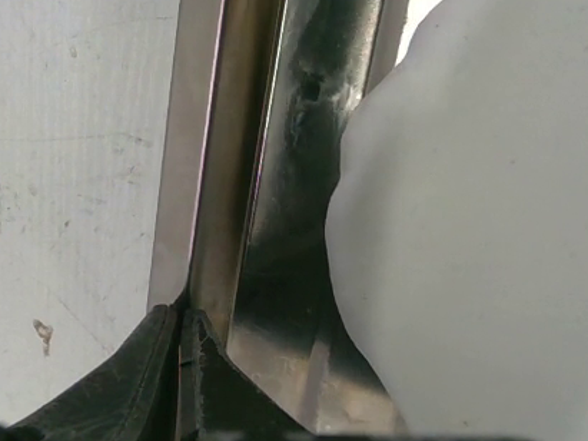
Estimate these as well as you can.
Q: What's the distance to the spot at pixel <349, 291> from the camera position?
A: Around 14.1 centimeters.
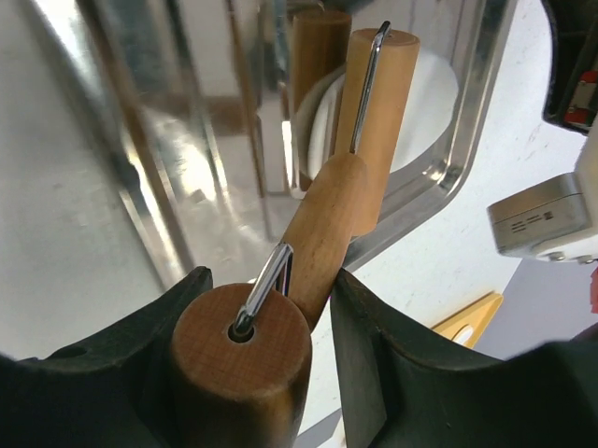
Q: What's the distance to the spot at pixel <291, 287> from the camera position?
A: Around 12.3 centimeters.
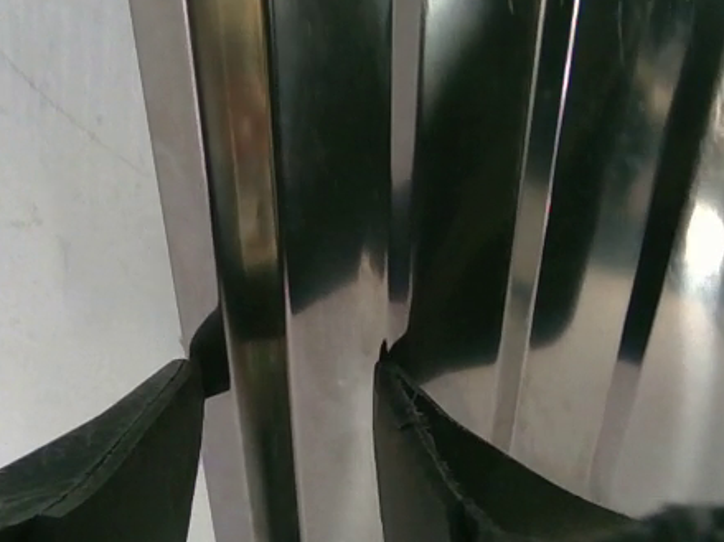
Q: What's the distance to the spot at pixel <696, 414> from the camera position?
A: Around 13.9 centimeters.
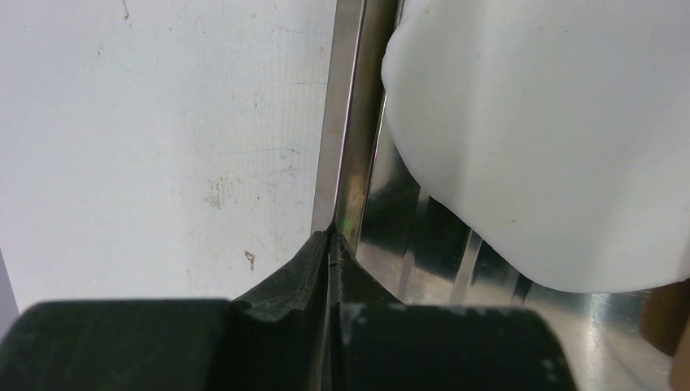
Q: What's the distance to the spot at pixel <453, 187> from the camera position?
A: Around 12.0 centimeters.
